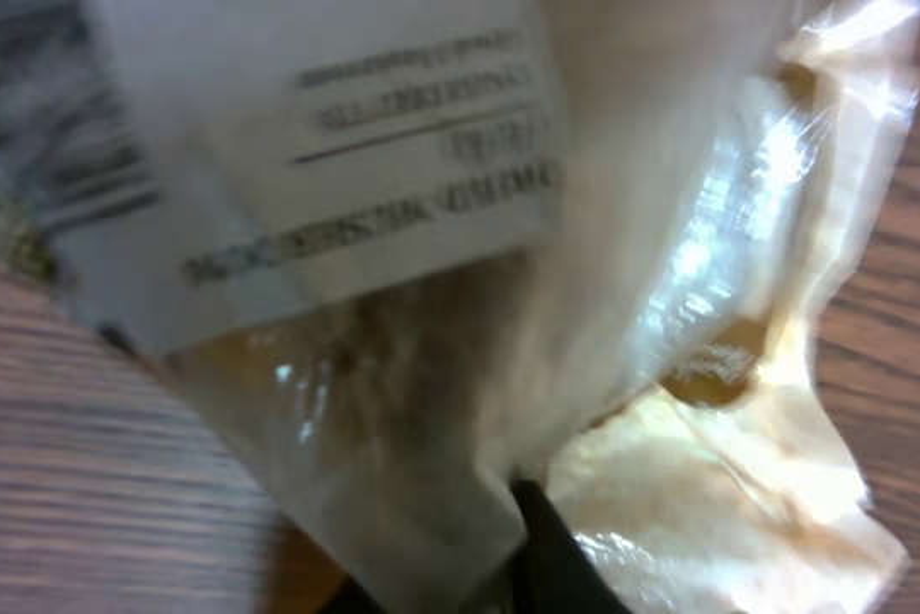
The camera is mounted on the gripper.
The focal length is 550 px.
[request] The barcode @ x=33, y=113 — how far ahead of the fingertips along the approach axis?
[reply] 1.1 cm.
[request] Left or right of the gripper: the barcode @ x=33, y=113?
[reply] Left.
